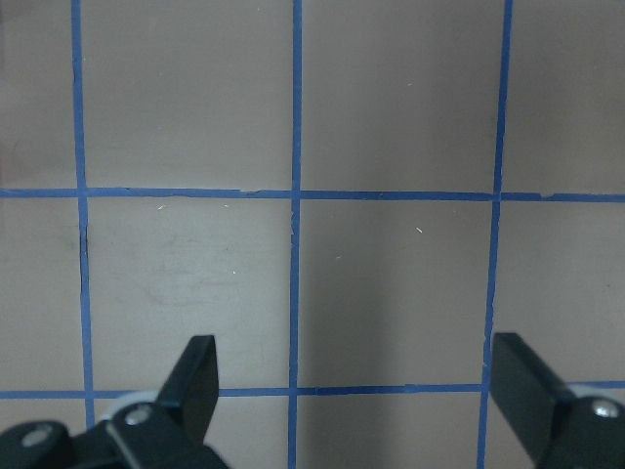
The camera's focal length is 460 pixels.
Input: Estimate the camera's range to the surface at (68,149).
Output: 0.504 m.
Input: Estimate the camera's range to the surface at (145,397).
Output: 0.540 m.
Input: Estimate the camera's range to the surface at (360,55).
Output: 0.516 m.
Input: Estimate the camera's range to the surface at (520,325).
Output: 0.564 m.
Input: Estimate the camera's range to the surface at (348,420).
Output: 0.560 m.
